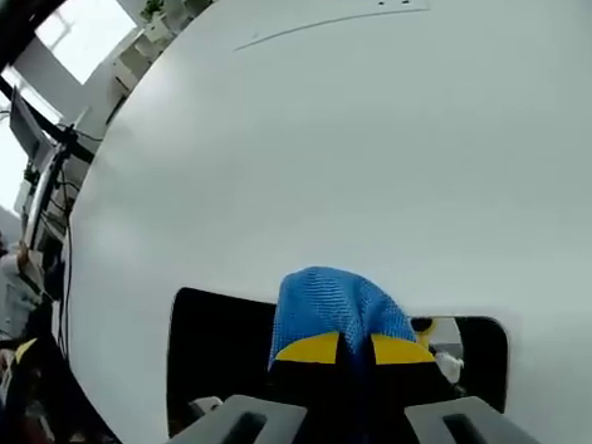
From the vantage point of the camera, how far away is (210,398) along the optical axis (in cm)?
14.1

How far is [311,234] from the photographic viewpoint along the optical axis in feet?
0.52

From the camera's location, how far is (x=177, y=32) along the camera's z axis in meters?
2.49

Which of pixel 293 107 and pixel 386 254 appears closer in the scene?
pixel 386 254

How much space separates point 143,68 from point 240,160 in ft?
15.53

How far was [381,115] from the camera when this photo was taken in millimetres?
171

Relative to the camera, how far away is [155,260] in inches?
8.47

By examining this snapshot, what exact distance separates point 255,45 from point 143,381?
41.1cm

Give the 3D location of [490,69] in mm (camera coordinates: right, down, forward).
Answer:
(156, -129, 147)

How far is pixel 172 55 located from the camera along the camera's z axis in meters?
0.50

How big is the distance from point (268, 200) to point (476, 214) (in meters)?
0.13

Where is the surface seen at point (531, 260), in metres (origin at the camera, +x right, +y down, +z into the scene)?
(0.120, 0.022, 0.096)

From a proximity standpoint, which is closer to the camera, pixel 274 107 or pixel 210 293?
pixel 210 293

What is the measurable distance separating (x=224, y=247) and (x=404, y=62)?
0.21 metres

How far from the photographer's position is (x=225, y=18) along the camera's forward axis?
1.534 ft

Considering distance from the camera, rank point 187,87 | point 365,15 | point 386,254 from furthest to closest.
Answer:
point 187,87
point 365,15
point 386,254

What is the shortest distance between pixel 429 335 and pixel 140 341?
0.23 metres

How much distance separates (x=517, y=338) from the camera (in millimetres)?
85

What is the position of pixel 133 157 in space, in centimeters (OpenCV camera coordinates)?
(-24.0, -8.9, 32.6)

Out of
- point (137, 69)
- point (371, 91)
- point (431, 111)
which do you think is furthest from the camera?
point (137, 69)

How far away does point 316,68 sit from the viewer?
225 millimetres

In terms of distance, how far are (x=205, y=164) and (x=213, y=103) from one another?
3.74 inches
